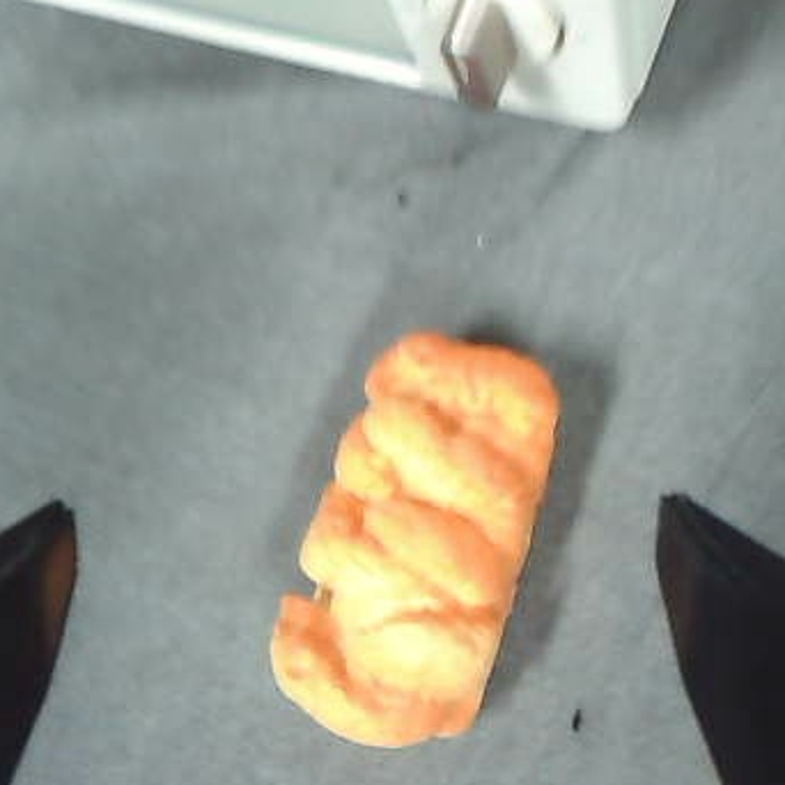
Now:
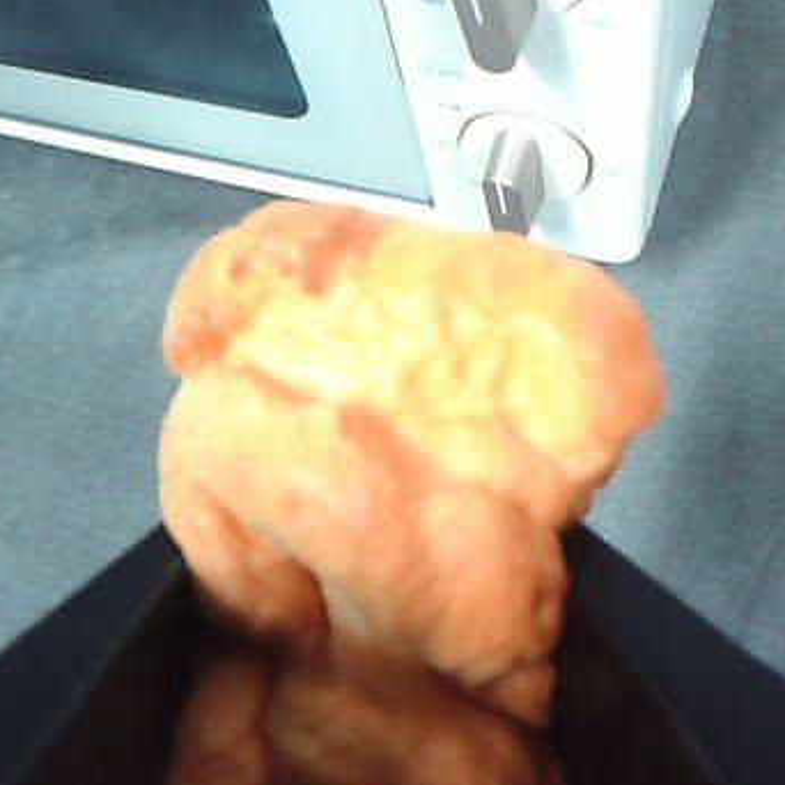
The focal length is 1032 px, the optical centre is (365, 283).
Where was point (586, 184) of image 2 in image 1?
[558, 49]
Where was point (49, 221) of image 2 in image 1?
[54, 79]
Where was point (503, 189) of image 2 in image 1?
[463, 61]
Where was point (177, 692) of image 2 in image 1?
on the gripper
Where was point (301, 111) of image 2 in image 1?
out of view
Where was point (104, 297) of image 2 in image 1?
[105, 157]
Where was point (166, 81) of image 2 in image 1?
out of view
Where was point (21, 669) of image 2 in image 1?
on the gripper
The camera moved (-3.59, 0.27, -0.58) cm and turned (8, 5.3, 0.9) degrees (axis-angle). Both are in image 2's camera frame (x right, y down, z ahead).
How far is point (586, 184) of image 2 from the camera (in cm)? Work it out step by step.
Same point in image 1: (558, 49)
Lens distortion: small
Corrected for the turn = (558, 49) rotated by (-8, -5.3, -0.9) degrees = (455, 197)
Disparity in x = 455 − 586 = -131 px
Pixels from centre = 455 − 365 = 90 px
Depth = (focal length × move right − pixels from centre × move ahead) ÷ disparity = (1032 × (-3.59) − 90 × (-0.58)) ÷ (-131) = (-3704.88 − (-52.2)) ÷ (-131) = -3652.68 ÷ (-131) = 27.9 cm
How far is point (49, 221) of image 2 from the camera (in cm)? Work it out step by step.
Same point in image 1: (54, 79)
Lens distortion: small
Corrected for the turn = (54, 79) rotated by (-8, -5.3, -0.9) degrees = (-49, 227)
Disparity in x = -49 − 49 = -98 px
Pixels from centre = -49 − 365 = -414 px
Depth = (focal length × move right − pixels from centre × move ahead) ÷ disparity = (1032 × (-3.59) − (-414) × (-0.58)) ÷ (-98) = (-3704.88 − 240.12) ÷ (-98) = -3945 ÷ (-98) = 40.3 cm
